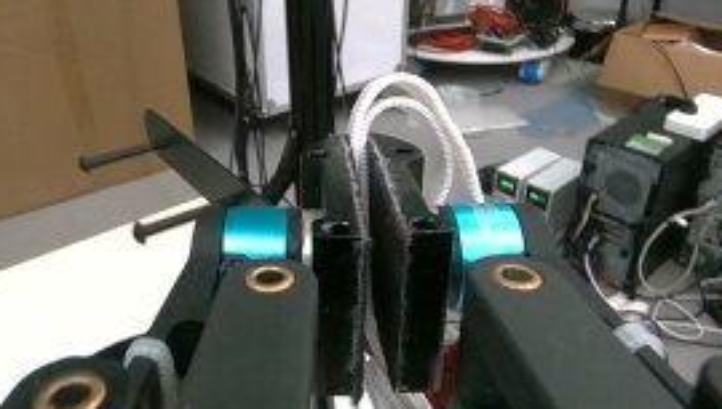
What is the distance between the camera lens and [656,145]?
1366 millimetres

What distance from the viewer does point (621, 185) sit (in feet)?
4.552

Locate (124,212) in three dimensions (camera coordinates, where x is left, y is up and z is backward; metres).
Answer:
(0.752, -0.026, -1.774)

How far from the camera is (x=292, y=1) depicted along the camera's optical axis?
1199 mm

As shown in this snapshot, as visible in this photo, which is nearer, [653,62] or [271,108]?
[271,108]

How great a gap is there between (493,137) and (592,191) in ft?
2.726

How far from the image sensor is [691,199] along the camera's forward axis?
1484 mm

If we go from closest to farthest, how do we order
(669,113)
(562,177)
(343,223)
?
(343,223) → (669,113) → (562,177)

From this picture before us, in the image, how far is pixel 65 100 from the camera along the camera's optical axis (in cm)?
168.5

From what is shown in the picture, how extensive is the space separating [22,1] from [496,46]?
2.014 m

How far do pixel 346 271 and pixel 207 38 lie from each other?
93.00 inches

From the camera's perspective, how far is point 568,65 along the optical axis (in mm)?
2973

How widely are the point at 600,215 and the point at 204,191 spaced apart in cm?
136.1

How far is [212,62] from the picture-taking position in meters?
2.295

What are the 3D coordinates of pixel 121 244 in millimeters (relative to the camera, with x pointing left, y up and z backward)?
(218, -37, -511)

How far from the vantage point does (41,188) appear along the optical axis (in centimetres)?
175.4

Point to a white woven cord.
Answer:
[402, 84]

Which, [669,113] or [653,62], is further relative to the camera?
[653,62]
